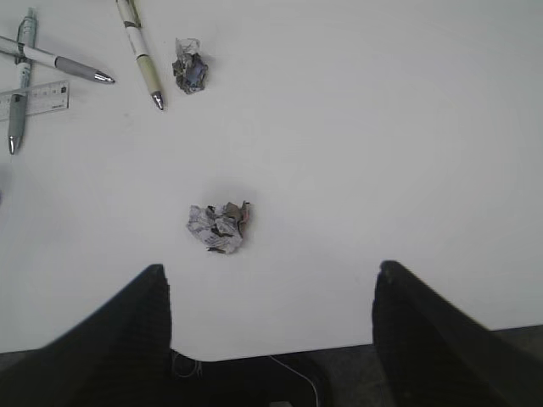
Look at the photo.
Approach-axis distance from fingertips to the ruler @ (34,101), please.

Roughly 29.6 centimeters

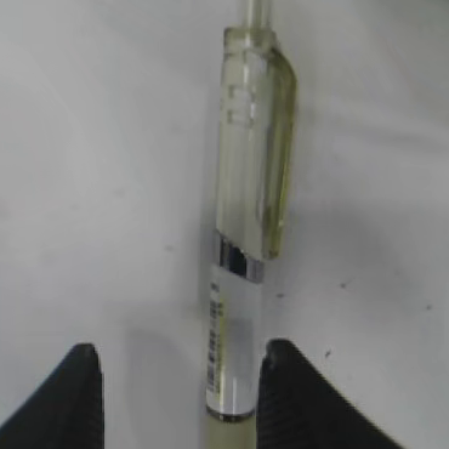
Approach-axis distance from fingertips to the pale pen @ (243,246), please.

Roughly 1.5 centimeters

